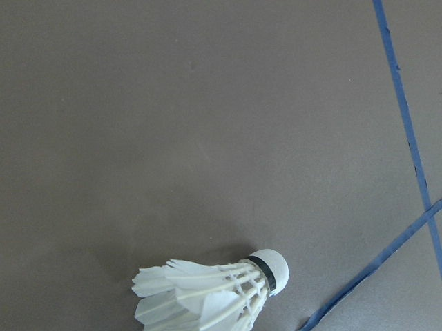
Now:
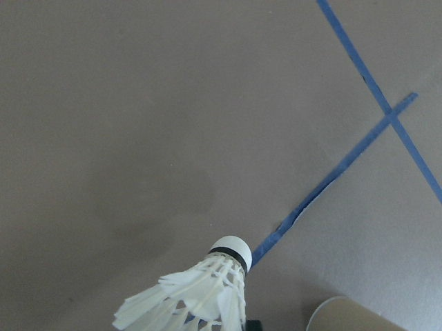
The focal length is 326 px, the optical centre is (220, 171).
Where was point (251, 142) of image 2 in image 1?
[298, 223]
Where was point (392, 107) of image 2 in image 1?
[432, 204]
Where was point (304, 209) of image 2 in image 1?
[334, 306]
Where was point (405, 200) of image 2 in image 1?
[422, 303]
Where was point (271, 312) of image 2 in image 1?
out of view
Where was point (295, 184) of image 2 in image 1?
[331, 276]
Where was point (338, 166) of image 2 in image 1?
[373, 261]
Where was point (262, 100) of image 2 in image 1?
[320, 176]
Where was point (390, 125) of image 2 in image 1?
[427, 223]
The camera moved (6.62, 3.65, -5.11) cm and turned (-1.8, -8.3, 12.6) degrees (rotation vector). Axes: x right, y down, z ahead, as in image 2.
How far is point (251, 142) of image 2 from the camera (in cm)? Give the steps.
In image 1: (298, 223)
Lens distortion: small
Without the rotation = (298, 223) rotated by (1.8, 8.3, -12.6) degrees = (358, 191)
Parallax in x = 358 - 251 = 107 px
Pixels from centre = 358 - 220 = 138 px
Depth = (focal length × move right - pixels from centre × move ahead) / parallax = (326 × 6.62 - 138 × (-5.11)) / 107 = (2158.12 - (-705.18)) / 107 = 2863.3 / 107 = 26.8 cm
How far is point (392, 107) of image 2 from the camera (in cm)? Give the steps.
In image 1: (432, 204)
Lens distortion: small
Without the rotation = (432, 204) rotated by (1.8, 8.3, -12.6) degrees = (508, 139)
Parallax in x = 508 - 392 = 116 px
Pixels from centre = 508 - 220 = 288 px
Depth = (focal length × move right - pixels from centre × move ahead) / parallax = (326 × 6.62 - 288 × (-5.11)) / 116 = (2158.12 - (-1471.68)) / 116 = 3629.8 / 116 = 31.3 cm
